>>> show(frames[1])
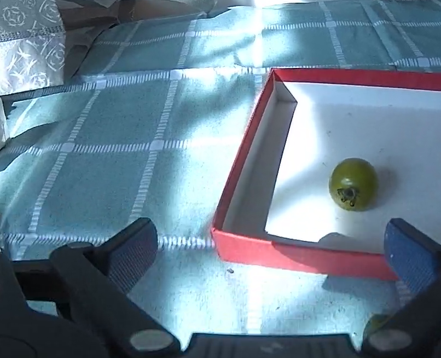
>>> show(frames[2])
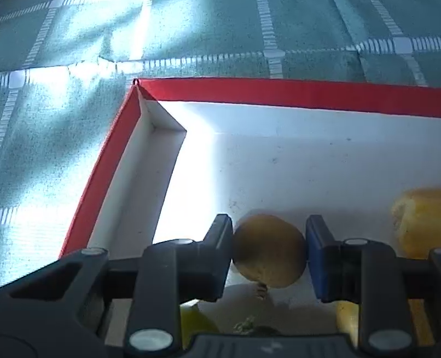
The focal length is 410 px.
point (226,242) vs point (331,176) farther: Point (331,176).
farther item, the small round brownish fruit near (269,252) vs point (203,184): Point (203,184).
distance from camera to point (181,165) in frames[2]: 20.9 cm.
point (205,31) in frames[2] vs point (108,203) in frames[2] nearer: Point (108,203) in frames[2].
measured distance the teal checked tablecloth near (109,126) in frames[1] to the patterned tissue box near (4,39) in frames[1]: 20.0 cm.
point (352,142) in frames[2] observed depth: 20.1 cm.
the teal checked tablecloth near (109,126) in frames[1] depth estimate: 38.9 cm.
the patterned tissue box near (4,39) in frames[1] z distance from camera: 43.2 cm.
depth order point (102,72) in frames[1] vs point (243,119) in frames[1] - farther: Point (102,72) in frames[1].
